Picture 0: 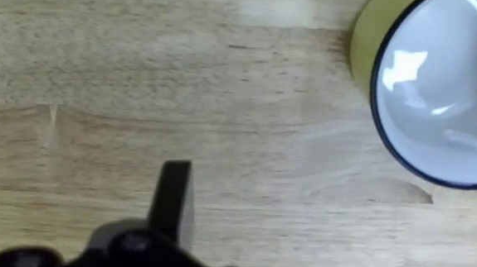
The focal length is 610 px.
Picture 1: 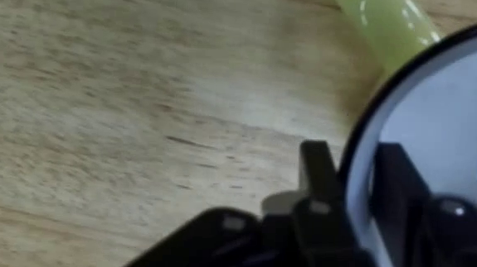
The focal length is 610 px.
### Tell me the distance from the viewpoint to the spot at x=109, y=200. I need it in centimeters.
Approximately 24.7 centimeters.

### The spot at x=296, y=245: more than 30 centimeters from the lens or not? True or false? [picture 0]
True.

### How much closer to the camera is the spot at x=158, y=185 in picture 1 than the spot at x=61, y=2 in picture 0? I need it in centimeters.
8.2 centimeters.

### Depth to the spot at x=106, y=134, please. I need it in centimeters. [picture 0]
Approximately 35.0 centimeters.

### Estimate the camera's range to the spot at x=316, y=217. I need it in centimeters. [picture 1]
Approximately 12.5 centimeters.

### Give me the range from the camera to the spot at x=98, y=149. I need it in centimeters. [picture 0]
Approximately 35.4 centimeters.

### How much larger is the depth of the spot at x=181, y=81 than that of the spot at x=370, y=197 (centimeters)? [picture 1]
Approximately 6.2 centimeters.

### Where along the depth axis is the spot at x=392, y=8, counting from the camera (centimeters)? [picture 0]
Approximately 27.3 centimeters.

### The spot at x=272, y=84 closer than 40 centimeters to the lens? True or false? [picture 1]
True.

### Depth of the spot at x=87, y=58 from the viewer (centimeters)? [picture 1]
Approximately 23.2 centimeters.

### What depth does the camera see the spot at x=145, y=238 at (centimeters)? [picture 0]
Approximately 11.7 centimeters.

